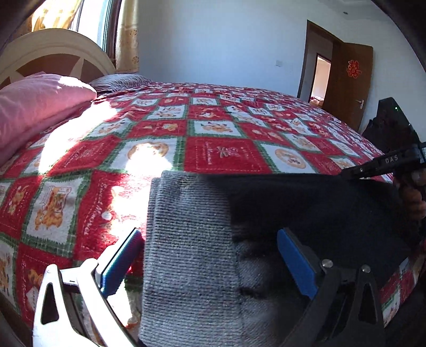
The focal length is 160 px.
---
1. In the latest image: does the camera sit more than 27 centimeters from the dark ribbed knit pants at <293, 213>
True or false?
False
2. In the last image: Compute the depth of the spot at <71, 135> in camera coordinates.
Around 22.6 centimeters
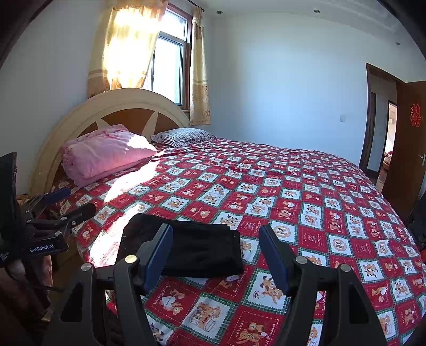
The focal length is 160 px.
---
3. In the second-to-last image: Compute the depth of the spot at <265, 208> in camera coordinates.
Around 11.7 centimeters
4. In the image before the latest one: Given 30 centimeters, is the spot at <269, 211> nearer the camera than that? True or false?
True
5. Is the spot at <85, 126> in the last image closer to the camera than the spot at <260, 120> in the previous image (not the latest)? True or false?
False
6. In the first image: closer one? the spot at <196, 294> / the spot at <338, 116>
The spot at <196, 294>
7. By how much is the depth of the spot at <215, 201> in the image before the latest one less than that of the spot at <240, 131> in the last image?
234.4 centimeters
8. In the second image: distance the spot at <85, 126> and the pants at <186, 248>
Around 113.5 centimeters
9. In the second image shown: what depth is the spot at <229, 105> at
Around 235.7 centimeters
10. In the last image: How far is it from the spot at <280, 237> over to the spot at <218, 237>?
Around 17.4 centimeters
